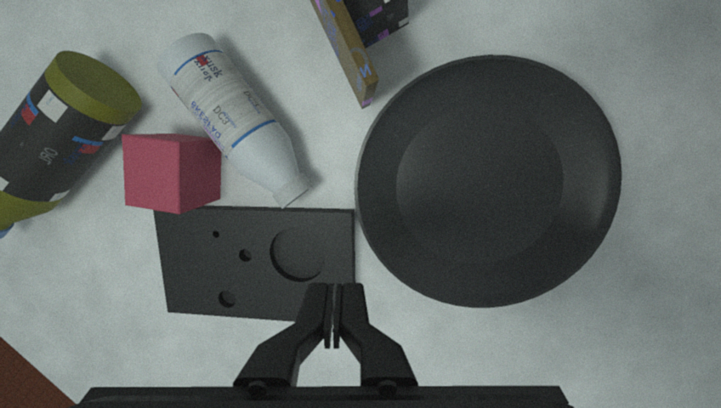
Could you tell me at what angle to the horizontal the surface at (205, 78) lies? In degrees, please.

23°

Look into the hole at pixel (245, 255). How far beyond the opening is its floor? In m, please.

0.010 meters

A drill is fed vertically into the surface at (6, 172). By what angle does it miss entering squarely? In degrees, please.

15°

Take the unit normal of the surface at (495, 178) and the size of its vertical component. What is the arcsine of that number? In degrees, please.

90°

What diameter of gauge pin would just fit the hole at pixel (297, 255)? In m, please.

0.050 meters

